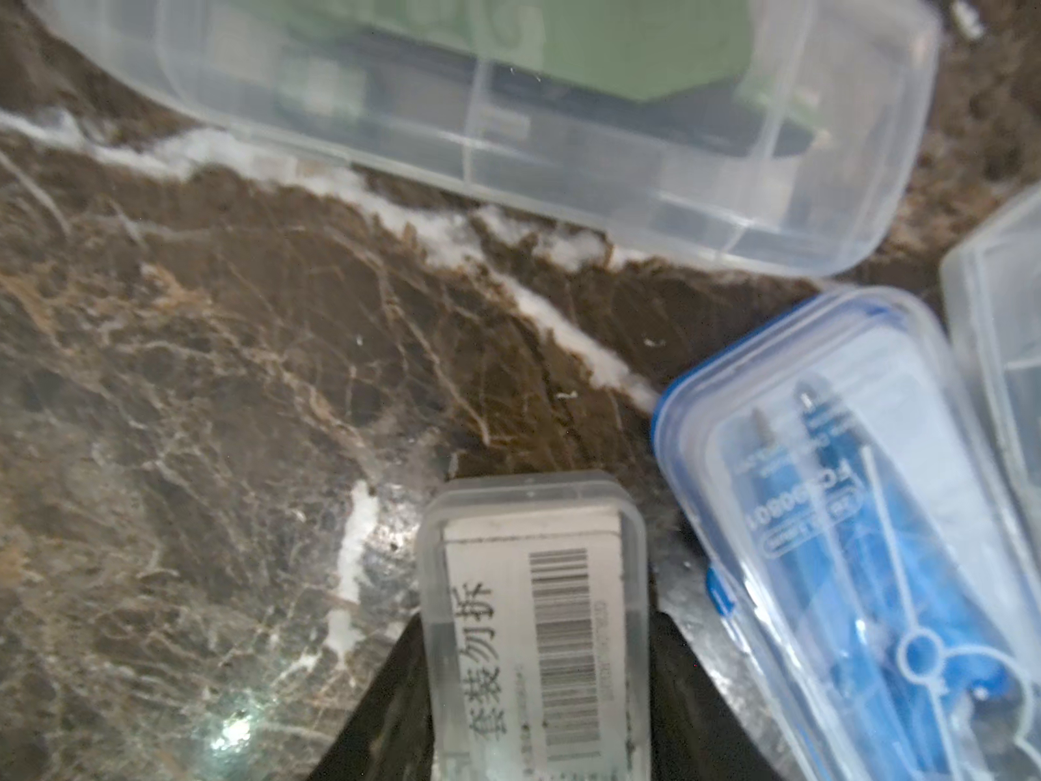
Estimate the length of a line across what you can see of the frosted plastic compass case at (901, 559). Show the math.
True size ≈ 5.4 cm
Edge pixels: (730, 628), (1012, 515)
Size in pixels = √((1012 − 730)² + (628 − 515)²) = 304 px
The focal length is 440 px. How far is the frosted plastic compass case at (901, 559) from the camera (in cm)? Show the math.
Distance = focal length × true size ÷ size in pixels = 440 × 5.4 ÷ 304 = 7.8 cm
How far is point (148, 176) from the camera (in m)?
0.082
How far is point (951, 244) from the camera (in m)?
0.084
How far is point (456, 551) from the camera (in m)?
0.073
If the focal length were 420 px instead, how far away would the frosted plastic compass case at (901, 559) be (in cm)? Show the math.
Distance = focal length × true size ÷ size in pixels = 420 × 5.4 ÷ 304 = 7.5 cm
